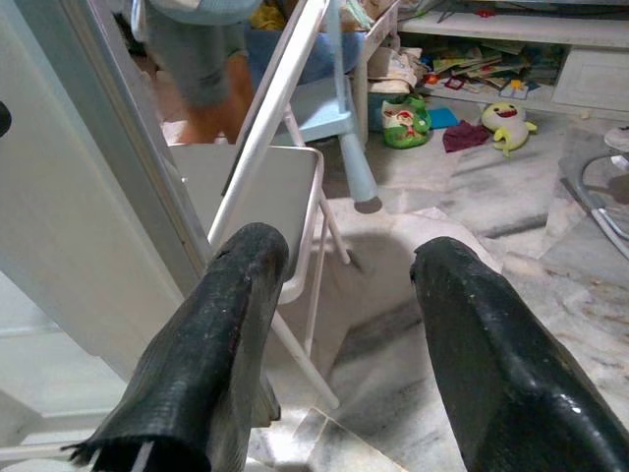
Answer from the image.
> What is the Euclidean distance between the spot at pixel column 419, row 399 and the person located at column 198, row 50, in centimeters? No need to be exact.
87 centimeters
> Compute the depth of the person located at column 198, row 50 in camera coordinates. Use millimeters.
865 millimeters
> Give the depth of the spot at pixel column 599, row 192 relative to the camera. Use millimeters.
1145 millimeters
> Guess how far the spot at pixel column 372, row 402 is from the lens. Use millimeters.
806 millimeters
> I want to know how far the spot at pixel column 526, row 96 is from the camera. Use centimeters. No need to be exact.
150 centimeters
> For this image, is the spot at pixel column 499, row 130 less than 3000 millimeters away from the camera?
yes
